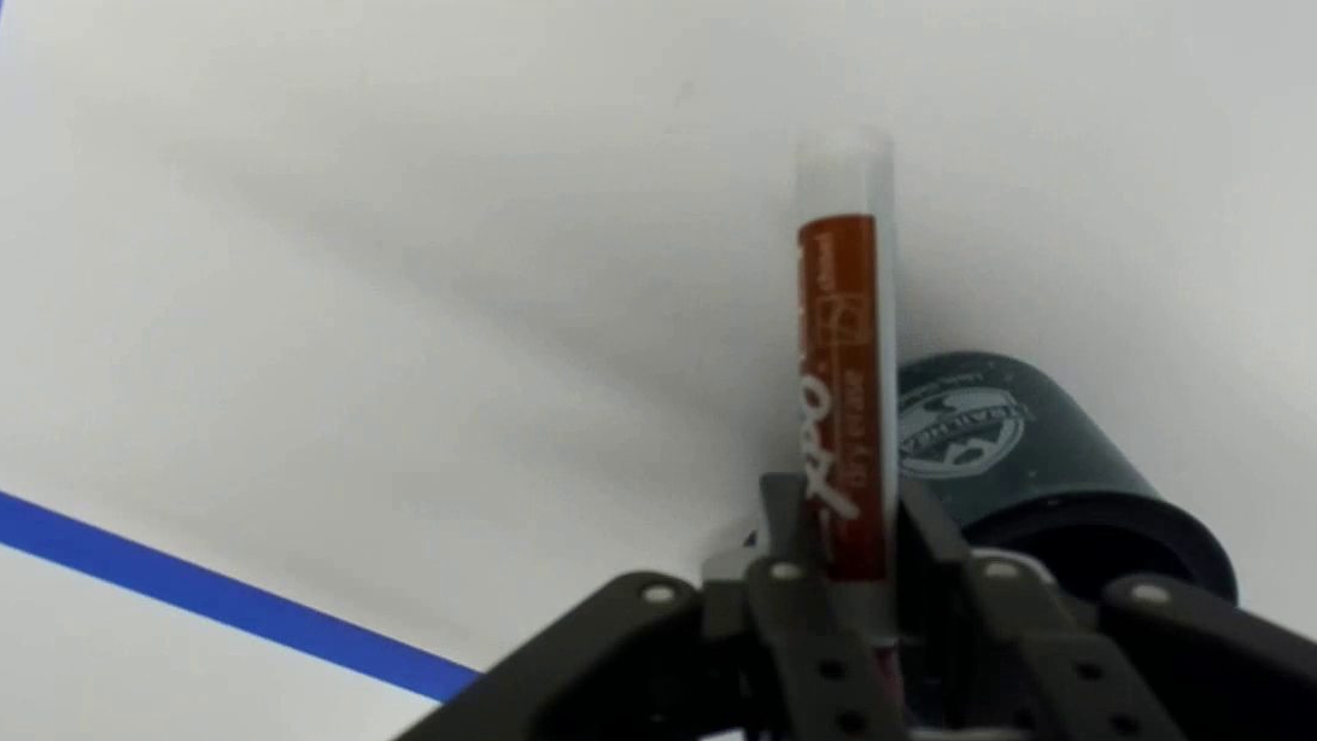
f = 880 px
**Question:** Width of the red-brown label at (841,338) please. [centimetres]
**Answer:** That'd be about 1.3 cm.

